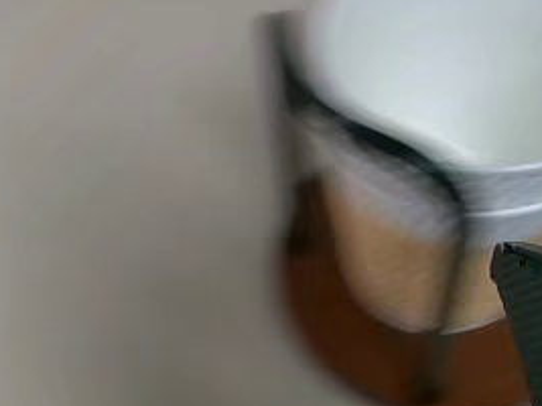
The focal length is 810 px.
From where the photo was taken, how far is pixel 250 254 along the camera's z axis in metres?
0.287

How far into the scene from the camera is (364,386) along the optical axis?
245 mm

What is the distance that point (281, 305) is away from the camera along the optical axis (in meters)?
0.277

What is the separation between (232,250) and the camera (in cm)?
28.8
